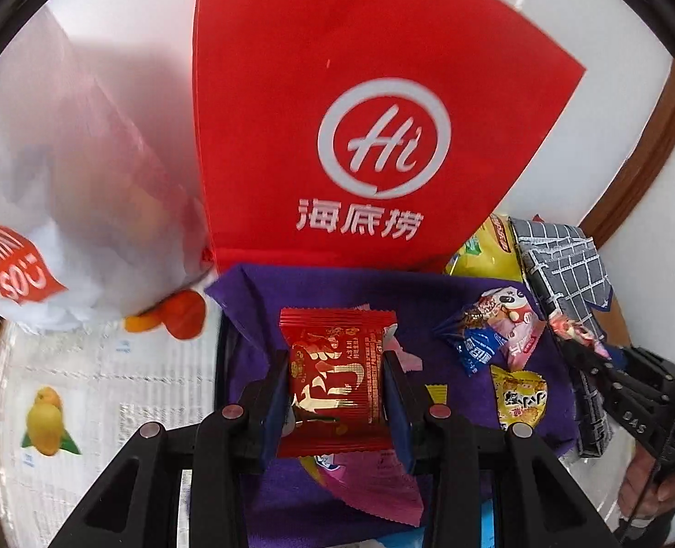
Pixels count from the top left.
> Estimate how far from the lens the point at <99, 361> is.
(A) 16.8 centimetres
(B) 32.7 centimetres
A
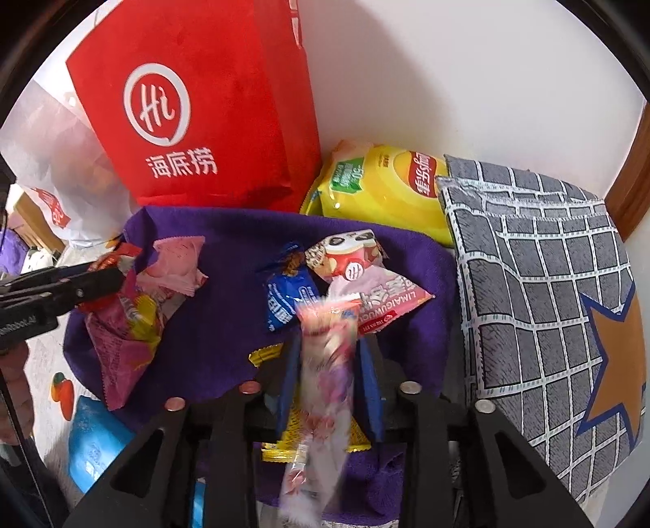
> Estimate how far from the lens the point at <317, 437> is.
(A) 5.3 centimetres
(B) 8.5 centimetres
B
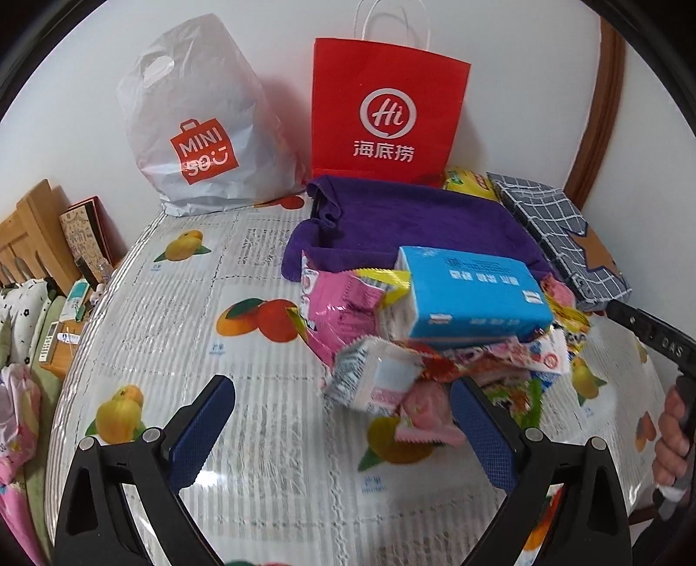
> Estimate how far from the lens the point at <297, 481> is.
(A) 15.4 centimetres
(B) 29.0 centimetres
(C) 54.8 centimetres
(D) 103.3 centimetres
A
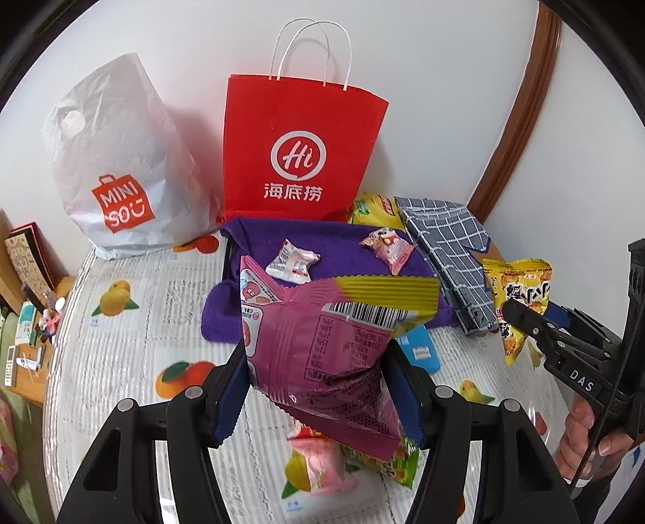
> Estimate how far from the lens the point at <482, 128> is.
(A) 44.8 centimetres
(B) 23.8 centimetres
A
